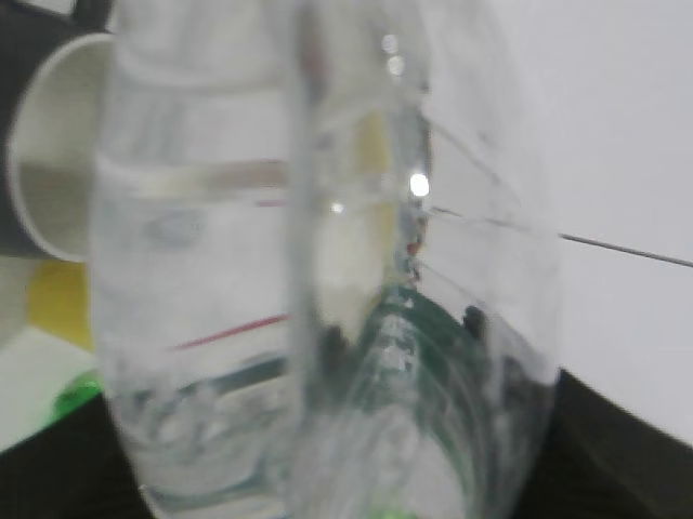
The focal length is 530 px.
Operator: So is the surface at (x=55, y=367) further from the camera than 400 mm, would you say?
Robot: No
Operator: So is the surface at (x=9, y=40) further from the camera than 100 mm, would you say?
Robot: Yes
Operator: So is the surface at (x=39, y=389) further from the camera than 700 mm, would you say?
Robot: No
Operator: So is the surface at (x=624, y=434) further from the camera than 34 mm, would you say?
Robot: Yes
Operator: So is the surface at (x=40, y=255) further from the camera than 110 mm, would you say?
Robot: Yes
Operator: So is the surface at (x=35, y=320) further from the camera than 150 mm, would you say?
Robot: Yes
